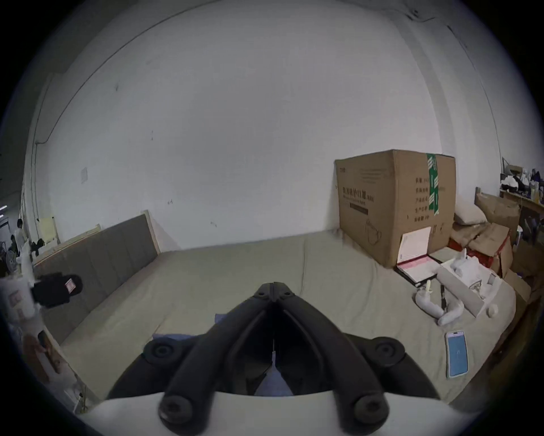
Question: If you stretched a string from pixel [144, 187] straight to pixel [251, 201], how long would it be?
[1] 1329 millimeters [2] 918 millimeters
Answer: [2] 918 millimeters

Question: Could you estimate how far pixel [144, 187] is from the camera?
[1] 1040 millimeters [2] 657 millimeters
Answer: [1] 1040 millimeters

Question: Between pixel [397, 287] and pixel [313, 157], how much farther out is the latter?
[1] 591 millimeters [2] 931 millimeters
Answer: [1] 591 millimeters

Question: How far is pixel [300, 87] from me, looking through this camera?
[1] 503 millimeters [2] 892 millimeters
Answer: [2] 892 millimeters

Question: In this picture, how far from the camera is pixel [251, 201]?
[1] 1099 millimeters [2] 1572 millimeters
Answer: [1] 1099 millimeters

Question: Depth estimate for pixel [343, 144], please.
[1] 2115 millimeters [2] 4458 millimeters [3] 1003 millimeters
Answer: [3] 1003 millimeters

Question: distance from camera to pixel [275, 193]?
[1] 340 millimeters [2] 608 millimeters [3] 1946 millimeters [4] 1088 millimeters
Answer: [4] 1088 millimeters

